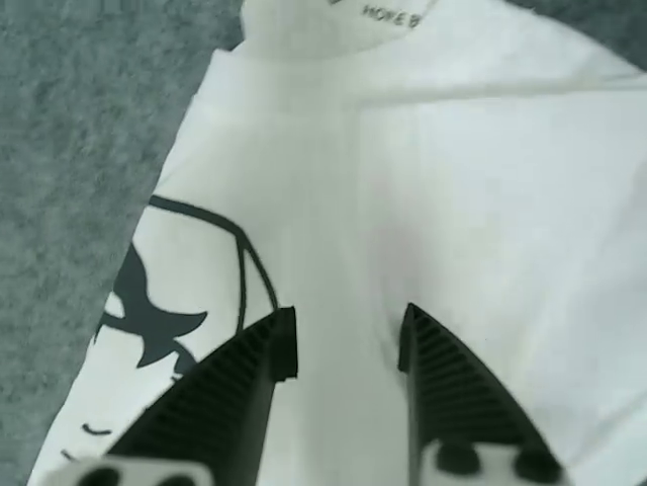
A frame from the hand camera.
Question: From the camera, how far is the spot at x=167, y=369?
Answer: around 7 in

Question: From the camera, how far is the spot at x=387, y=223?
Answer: around 6 in

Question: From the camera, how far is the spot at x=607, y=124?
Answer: around 6 in

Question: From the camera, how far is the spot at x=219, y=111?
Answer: around 7 in

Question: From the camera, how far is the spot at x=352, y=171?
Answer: around 7 in

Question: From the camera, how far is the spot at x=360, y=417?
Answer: around 6 in

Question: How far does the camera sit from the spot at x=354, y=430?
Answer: around 6 in

